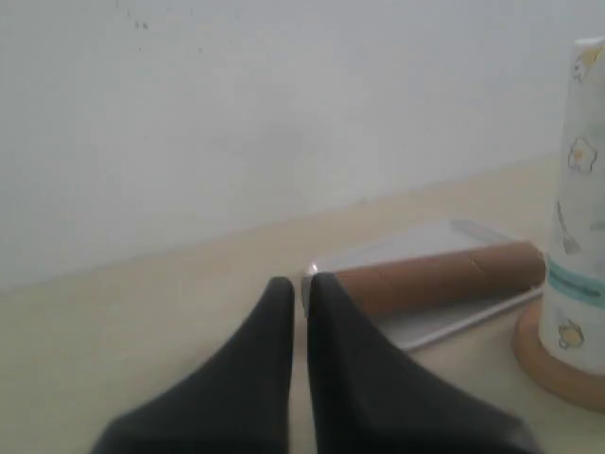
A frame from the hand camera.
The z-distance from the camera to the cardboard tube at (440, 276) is 0.452 meters.
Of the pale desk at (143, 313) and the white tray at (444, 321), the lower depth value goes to the white tray.
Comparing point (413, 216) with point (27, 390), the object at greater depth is point (413, 216).
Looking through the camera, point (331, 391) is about 0.073 meters away.
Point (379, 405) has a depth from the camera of 0.060 meters.
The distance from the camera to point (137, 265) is 0.664 meters.
